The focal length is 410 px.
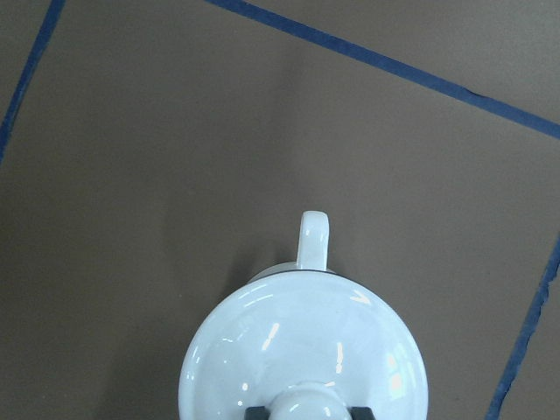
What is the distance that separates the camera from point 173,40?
29.3cm

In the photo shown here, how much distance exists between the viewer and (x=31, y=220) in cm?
29.4

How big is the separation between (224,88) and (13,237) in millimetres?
187

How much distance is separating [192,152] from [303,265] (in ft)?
0.435

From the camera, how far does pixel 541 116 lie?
11.34 inches

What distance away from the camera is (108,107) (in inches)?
11.55

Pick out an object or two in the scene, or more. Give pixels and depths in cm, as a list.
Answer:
- white lid (303,351): 17.7 cm

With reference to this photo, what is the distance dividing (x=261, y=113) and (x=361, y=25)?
9.5cm

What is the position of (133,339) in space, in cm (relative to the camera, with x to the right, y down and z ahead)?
(-10.6, 9.2, 29.4)

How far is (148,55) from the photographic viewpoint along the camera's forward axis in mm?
293

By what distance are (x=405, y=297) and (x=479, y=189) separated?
93mm

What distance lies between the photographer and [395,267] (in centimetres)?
29.1

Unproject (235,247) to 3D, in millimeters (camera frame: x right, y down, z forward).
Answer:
(-32, 26, 292)

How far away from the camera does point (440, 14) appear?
0.950ft

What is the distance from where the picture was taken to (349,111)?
11.44 inches
